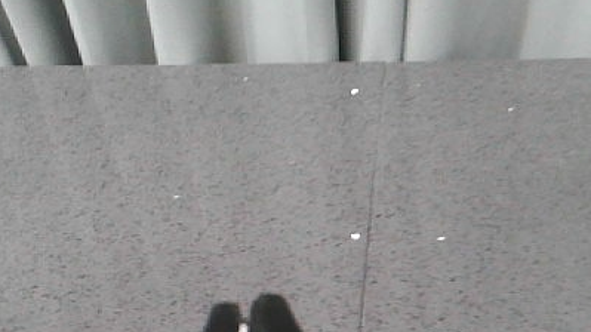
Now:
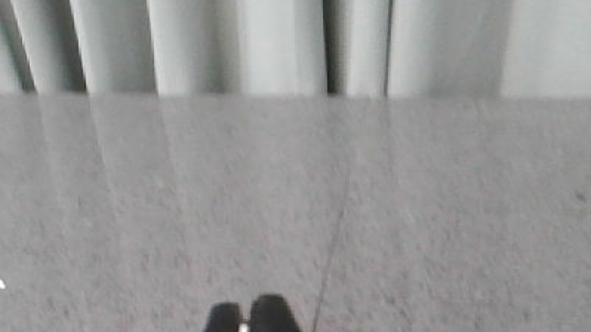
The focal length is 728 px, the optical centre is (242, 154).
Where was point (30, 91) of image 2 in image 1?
[21, 64]
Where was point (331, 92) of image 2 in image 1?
[343, 56]
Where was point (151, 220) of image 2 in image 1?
[172, 249]
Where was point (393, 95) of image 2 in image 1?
[410, 58]
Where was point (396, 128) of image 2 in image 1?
[417, 111]
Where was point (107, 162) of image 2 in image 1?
[116, 168]
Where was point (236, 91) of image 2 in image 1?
[241, 58]
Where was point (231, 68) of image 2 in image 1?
[235, 34]
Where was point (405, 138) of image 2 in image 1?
[427, 125]
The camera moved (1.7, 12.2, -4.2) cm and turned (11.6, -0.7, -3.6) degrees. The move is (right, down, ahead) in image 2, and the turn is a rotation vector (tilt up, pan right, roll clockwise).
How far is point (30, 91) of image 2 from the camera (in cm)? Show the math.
Same point in image 1: (21, 64)
Lens distortion: small
Without the rotation = (21, 64) rotated by (-11.6, 0.7, 3.6) degrees = (33, 199)
Disparity in y = 199 - 91 = 108 px
Pixels from centre = 199 - 154 = 45 px
Depth = (focal length · move down - pixels from centre · move ahead) / disparity = (728 · 12.2 - 45 · (-4.2)) / 108 = (8881.6 - (-189)) / 108 = 9070.6 / 108 = 84.0 cm
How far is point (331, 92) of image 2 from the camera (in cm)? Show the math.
Same point in image 1: (343, 56)
Lens distortion: small
Without the rotation = (343, 56) rotated by (-11.6, 0.7, 3.6) degrees = (353, 211)
Disparity in y = 211 - 92 = 119 px
Pixels from centre = 211 - 154 = 57 px
Depth = (focal length · move down - pixels from centre · move ahead) / disparity = (728 · 12.2 - 57 · (-4.2)) / 119 = (8881.6 - (-239.4)) / 119 = 9121 / 119 = 76.6 cm
